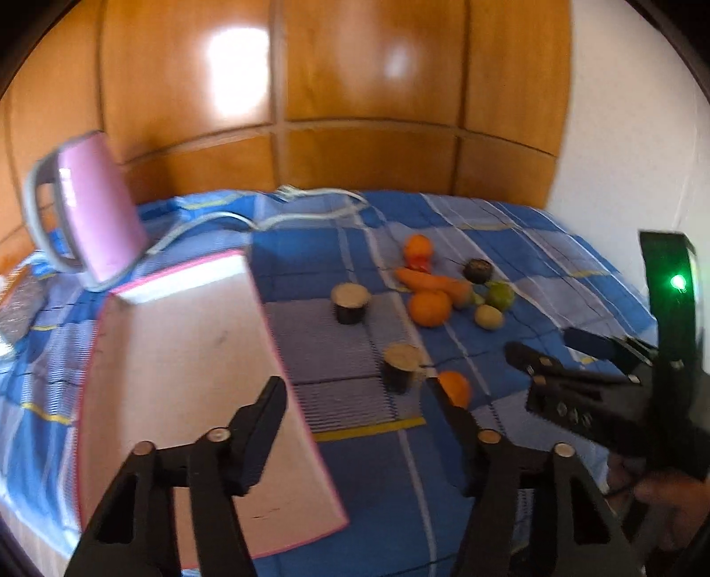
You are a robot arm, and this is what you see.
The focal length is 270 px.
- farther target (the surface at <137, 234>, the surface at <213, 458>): The surface at <137, 234>
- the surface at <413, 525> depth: 12.7 cm
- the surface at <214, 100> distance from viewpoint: 34.4 cm
